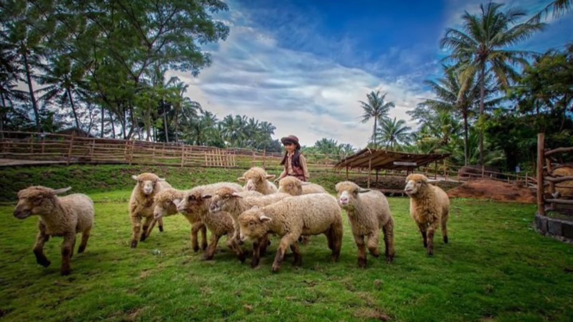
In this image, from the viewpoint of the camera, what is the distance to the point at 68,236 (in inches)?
179

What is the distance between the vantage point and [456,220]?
9750 millimetres

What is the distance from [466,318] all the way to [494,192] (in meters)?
18.4

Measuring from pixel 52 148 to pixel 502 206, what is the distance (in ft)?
88.8

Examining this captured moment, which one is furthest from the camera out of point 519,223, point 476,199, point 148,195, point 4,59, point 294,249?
point 4,59

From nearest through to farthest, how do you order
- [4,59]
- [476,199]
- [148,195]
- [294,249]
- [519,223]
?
[294,249], [148,195], [519,223], [476,199], [4,59]

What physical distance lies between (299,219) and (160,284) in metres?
2.28

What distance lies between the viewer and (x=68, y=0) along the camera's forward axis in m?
17.7

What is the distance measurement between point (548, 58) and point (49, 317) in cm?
2624

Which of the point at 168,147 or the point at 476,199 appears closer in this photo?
the point at 476,199

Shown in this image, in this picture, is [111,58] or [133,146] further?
[111,58]

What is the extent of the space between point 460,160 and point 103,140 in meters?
39.9

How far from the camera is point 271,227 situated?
14.7ft

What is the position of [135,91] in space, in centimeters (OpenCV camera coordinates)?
(-1466, -674, 2641)

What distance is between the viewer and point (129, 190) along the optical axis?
16.1m

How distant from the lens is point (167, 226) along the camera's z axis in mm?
8258

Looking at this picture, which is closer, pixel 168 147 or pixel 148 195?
pixel 148 195

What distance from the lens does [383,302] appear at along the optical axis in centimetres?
333

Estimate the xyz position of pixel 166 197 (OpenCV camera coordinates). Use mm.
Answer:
(-2424, 735, 5500)

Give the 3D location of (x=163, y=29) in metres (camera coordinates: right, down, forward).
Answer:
(-10.46, -11.13, 23.00)

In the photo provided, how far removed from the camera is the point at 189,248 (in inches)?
231

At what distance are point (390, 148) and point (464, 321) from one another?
45.7 metres

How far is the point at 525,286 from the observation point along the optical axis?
381 cm
